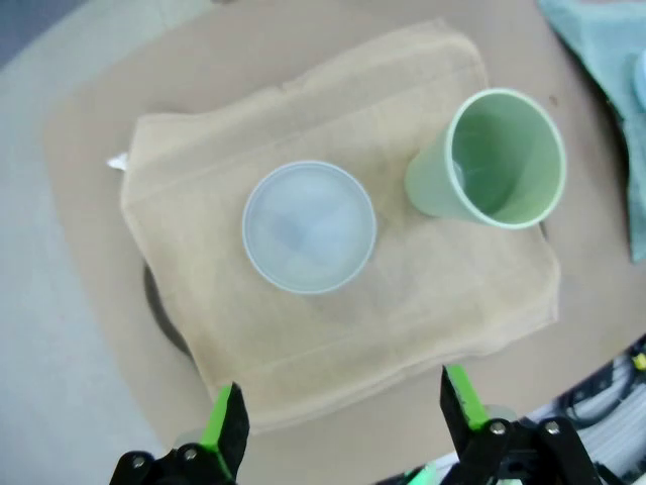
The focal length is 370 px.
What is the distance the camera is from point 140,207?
34.4 cm

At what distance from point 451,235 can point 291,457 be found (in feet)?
1.044

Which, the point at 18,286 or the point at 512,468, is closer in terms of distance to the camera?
the point at 512,468

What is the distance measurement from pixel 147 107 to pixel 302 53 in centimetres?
17.4

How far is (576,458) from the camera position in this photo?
65mm

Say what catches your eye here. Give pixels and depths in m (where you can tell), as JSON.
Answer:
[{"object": "beige mat", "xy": [384, 303], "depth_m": 0.376}, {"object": "white bowl", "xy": [309, 226], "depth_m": 0.337}, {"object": "green tumbler", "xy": [495, 162]}]

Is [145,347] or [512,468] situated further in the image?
[145,347]

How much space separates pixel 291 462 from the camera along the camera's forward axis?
395 mm

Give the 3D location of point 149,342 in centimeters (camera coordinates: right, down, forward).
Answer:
(-18.2, 9.9, 36.2)

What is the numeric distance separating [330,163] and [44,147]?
332 millimetres

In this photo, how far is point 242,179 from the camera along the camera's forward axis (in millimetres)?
350

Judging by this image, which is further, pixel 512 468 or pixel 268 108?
pixel 268 108

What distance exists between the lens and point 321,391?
0.379 meters

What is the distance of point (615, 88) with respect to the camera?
335 mm

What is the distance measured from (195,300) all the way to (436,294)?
0.253 meters

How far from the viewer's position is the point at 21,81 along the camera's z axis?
316 mm

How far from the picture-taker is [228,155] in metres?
0.345

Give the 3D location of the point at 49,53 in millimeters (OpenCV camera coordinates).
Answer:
(-330, -244, 317)
